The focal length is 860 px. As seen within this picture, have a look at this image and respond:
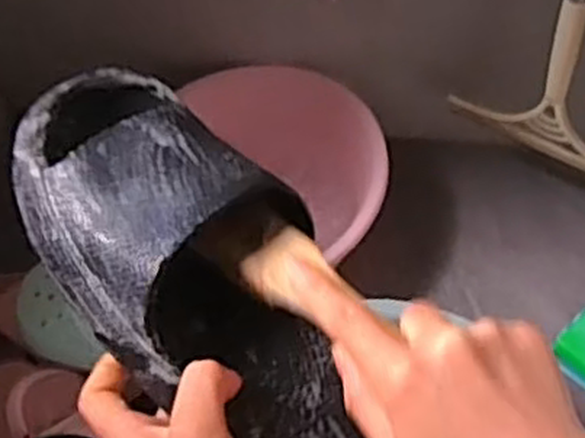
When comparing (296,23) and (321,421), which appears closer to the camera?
(321,421)

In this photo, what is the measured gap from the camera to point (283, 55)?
103.5 centimetres

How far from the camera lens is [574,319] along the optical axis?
92.0 centimetres

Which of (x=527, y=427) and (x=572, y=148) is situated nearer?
(x=527, y=427)

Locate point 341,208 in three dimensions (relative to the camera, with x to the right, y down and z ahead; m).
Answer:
(0.056, -0.012, 0.977)

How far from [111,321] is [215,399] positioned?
2.75 inches

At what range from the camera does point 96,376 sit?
43.0cm

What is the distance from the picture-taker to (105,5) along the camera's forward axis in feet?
3.510

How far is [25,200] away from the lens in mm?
437

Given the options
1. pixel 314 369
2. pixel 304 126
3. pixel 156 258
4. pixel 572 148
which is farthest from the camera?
pixel 304 126

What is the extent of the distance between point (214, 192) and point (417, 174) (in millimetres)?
671

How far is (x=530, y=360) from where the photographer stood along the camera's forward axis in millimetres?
354

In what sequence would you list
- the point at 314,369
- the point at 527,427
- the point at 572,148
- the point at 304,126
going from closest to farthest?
the point at 527,427
the point at 314,369
the point at 572,148
the point at 304,126

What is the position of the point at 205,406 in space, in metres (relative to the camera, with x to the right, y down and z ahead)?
(-0.037, 0.081, 0.366)

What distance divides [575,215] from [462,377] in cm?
72.2

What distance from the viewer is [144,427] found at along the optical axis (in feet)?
1.281

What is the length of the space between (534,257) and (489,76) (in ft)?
0.710

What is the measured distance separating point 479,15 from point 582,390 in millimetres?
405

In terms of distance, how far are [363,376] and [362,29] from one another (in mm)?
636

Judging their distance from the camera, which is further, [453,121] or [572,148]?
[453,121]

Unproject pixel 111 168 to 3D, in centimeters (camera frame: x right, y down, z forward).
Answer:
(-8.9, -2.4, 43.2)

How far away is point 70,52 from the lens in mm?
1113

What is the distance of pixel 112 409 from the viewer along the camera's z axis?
407 millimetres
